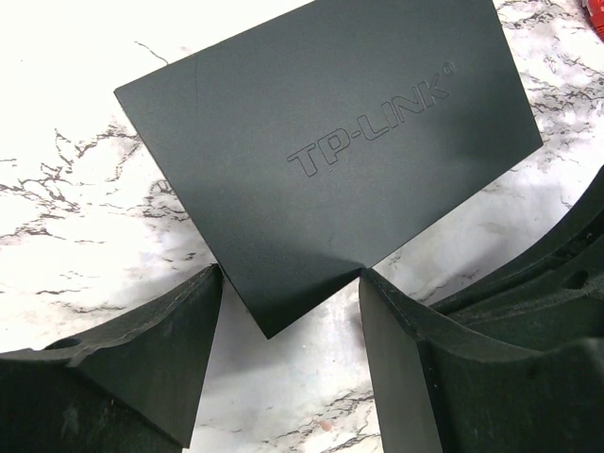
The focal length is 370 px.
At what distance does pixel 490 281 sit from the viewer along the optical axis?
160 millimetres

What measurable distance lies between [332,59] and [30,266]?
13.4 centimetres

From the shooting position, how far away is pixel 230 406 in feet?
0.52

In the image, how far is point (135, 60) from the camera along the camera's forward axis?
13.8 cm

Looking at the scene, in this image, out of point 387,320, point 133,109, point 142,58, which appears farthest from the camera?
point 142,58

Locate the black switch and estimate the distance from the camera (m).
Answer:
[330, 142], 0.141 m

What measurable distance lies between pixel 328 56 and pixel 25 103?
0.11 m

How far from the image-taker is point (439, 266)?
0.625 feet

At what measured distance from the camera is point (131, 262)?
0.465 feet

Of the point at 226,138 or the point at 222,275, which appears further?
the point at 222,275

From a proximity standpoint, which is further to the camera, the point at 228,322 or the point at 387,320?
the point at 228,322

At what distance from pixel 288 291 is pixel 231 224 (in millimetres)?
32

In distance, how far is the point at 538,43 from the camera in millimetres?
204

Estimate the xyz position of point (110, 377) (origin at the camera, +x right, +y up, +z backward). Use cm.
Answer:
(-3.4, -2.6, -6.4)

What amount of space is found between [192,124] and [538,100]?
19.2 centimetres

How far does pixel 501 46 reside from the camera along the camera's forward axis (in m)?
0.17

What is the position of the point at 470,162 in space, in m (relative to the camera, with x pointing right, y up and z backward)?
(0.074, 0.031, -0.165)

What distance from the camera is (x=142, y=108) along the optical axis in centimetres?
11.8
